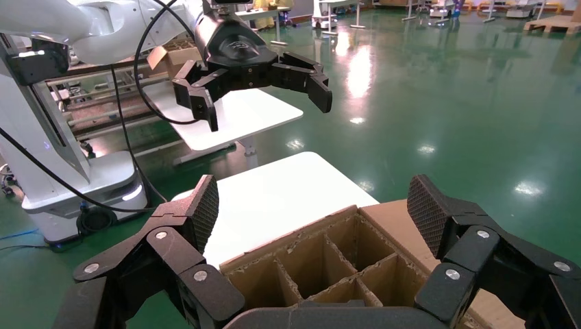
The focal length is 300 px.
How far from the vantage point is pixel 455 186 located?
1.741 meters

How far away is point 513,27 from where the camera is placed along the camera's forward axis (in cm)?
447.2

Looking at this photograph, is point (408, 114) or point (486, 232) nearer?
point (486, 232)

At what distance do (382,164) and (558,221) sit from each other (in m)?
0.937

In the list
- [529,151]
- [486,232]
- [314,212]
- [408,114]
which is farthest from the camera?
[408,114]

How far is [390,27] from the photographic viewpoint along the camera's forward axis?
5.079 m

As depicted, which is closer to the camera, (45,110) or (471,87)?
(45,110)

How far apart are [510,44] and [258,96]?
3.862 m

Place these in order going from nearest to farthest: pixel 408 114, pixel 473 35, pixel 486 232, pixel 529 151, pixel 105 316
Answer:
pixel 105 316 < pixel 486 232 < pixel 529 151 < pixel 408 114 < pixel 473 35

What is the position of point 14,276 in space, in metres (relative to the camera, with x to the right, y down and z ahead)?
(-1.416, 0.555, 1.512)

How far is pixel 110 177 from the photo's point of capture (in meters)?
1.745

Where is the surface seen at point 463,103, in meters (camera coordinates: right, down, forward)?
(1.495, -0.564, 2.598)

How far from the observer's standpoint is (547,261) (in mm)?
88

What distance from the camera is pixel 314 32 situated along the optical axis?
514.7 cm

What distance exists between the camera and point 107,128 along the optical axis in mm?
2403

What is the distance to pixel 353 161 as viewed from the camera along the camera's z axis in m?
2.043

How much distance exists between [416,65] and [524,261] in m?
3.835

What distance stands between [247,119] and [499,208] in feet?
4.568

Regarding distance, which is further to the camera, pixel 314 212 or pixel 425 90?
pixel 425 90

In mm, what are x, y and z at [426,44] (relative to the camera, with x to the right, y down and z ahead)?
(1841, -1687, 4083)

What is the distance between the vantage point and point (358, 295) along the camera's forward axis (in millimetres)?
418

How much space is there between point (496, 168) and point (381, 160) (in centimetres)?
69.4

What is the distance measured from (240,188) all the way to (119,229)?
1142 mm
